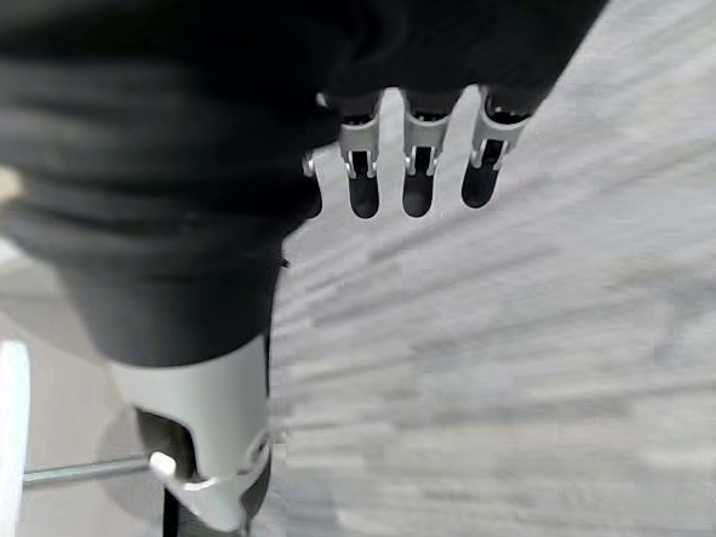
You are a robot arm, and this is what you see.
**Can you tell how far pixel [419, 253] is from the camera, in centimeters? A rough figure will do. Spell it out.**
Seventy-eight centimetres

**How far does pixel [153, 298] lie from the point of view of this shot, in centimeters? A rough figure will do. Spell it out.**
Six centimetres

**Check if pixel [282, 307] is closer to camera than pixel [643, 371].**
No

